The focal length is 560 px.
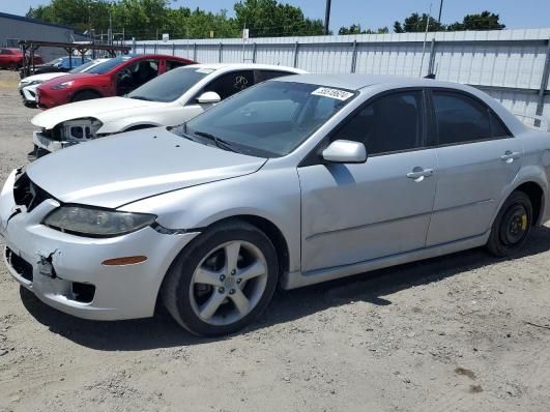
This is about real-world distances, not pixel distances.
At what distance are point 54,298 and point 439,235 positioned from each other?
2.86 meters

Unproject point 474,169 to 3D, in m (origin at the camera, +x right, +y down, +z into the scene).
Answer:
(1.60, -0.29, 4.50)

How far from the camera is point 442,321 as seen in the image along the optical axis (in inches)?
153

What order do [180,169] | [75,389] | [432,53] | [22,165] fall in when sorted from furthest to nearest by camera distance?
[432,53], [22,165], [180,169], [75,389]

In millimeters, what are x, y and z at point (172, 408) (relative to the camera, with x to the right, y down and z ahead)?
(-503, 993, 2766)

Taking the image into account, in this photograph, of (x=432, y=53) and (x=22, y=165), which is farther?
(x=432, y=53)

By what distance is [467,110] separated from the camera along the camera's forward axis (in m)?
4.66

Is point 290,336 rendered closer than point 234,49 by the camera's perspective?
Yes

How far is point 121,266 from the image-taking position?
3043 millimetres

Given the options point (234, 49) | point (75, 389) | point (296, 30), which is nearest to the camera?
point (75, 389)

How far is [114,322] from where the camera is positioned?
3568 mm

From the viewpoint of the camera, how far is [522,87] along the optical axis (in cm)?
1200

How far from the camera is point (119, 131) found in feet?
21.9

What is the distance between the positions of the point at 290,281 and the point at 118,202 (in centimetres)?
125

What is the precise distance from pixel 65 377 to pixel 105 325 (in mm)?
579

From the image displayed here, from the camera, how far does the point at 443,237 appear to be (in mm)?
4476

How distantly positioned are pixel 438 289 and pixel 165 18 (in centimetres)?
6304

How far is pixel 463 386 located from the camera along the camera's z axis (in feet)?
10.3

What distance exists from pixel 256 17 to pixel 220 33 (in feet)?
15.6

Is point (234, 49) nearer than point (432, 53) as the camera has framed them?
No

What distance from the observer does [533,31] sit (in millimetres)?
11555

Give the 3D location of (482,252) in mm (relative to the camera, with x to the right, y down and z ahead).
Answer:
(1947, 433, 5289)

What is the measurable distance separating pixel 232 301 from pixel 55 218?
1.15m
